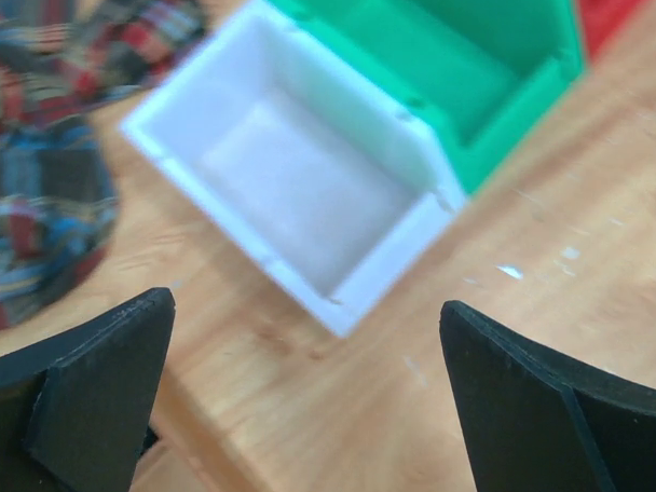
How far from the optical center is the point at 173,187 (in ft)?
1.133

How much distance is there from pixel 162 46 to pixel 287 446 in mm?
309

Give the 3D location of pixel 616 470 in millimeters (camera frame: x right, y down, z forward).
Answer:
(40, 31, 65)

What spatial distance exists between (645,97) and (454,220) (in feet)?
0.544

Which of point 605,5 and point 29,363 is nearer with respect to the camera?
point 29,363

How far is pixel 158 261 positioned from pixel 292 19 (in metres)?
0.188

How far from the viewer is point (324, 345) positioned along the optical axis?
316 millimetres

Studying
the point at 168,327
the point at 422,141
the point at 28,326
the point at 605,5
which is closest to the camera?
the point at 168,327

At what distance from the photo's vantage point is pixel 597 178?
13.01 inches

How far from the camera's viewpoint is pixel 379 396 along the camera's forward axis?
0.307 meters

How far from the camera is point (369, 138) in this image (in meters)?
0.313

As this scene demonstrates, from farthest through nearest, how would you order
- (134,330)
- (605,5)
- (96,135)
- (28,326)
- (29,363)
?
1. (96,135)
2. (28,326)
3. (605,5)
4. (134,330)
5. (29,363)

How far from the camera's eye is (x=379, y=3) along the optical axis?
36.6 cm

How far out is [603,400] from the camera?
0.235 ft

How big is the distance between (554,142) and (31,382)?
0.350m

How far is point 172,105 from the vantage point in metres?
0.281

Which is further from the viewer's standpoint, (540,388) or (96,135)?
(96,135)

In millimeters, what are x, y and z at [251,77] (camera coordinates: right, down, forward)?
(-54, -118, 324)

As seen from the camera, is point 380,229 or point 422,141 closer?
point 422,141

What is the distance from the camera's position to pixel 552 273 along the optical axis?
318 millimetres

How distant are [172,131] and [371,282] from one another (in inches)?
6.31

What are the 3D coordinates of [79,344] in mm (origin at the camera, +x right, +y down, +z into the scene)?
(-52, 20, 94)

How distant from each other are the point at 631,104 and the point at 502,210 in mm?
124
